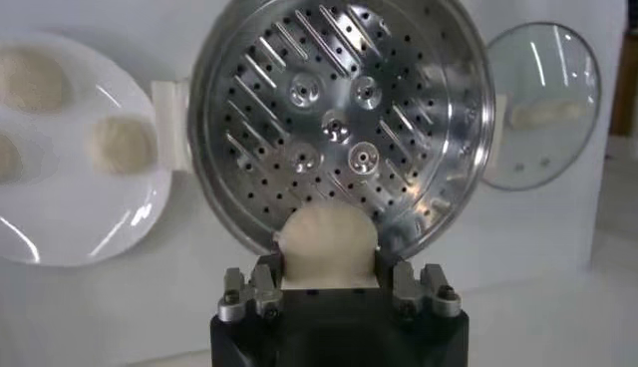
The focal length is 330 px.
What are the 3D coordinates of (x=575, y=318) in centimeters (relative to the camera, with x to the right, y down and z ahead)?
(45.4, 23.0, 57.9)

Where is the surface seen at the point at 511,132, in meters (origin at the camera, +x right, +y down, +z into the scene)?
(0.341, -0.102, 0.584)

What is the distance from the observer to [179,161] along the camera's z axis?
307 mm

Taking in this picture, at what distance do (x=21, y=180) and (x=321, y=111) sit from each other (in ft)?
1.435

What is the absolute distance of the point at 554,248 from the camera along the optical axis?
67.7cm

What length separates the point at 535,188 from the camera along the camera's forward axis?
63.0 cm

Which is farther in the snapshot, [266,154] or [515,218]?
[515,218]

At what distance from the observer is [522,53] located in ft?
1.811

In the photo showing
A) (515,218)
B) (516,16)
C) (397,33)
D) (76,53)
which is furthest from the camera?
(515,218)

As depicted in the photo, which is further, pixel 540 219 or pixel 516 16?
pixel 540 219

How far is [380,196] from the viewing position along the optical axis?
1.333 feet

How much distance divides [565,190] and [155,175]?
74.8 cm

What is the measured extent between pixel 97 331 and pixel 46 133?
324 mm

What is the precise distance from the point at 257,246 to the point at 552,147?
0.585 m

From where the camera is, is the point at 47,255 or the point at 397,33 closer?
the point at 397,33

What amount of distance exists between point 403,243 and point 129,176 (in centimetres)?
39.6

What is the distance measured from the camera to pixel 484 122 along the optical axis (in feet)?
1.078

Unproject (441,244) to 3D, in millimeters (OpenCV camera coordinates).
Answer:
(227, 105, 620)

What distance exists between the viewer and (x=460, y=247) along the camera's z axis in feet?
2.067

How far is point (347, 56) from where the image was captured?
1.179 feet

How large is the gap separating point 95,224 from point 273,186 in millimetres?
305

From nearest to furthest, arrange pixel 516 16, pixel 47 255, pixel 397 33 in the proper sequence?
pixel 397 33
pixel 47 255
pixel 516 16

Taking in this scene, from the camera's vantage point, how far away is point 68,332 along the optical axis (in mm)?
528
